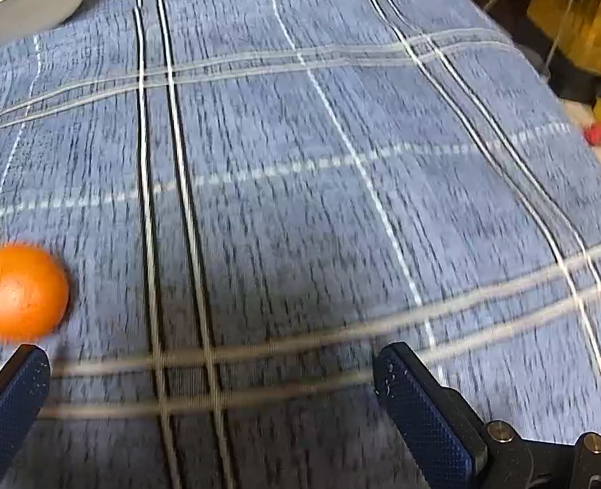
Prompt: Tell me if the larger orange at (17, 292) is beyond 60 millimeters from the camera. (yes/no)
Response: yes

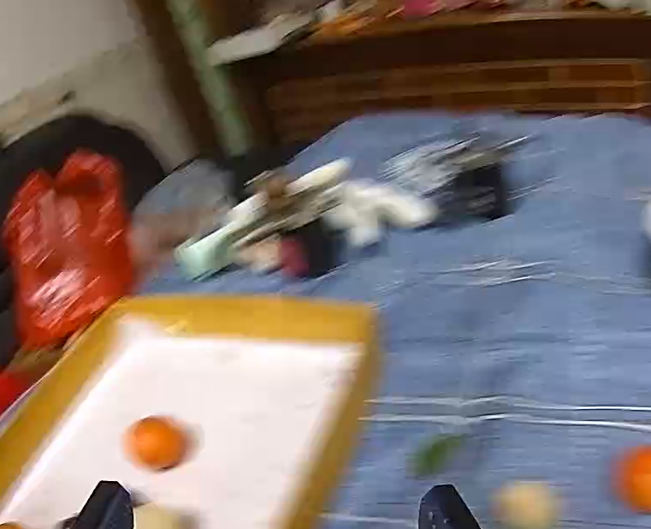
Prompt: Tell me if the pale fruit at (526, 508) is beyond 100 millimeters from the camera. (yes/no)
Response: yes

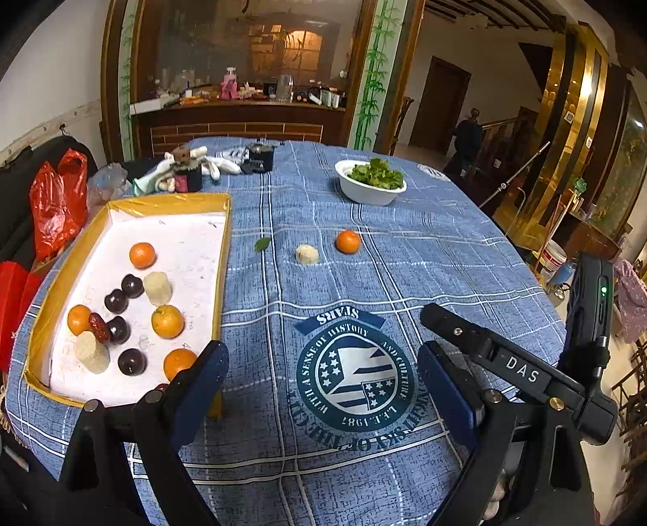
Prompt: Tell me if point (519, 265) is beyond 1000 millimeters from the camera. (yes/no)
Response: no

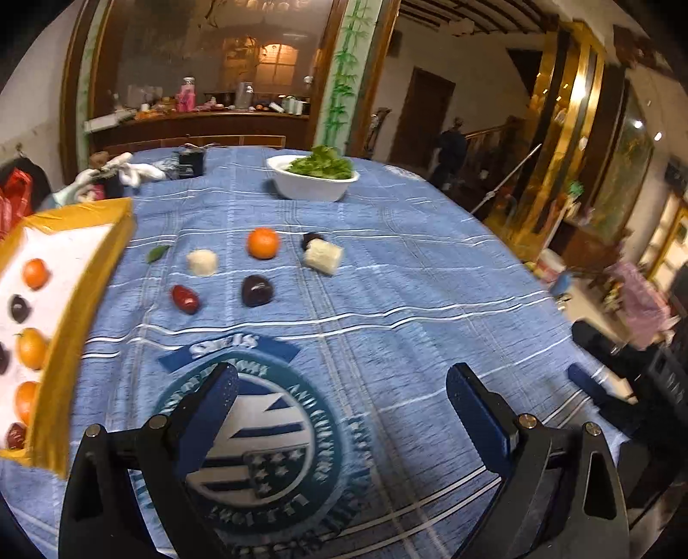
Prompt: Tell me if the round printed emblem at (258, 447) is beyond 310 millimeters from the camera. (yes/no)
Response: no

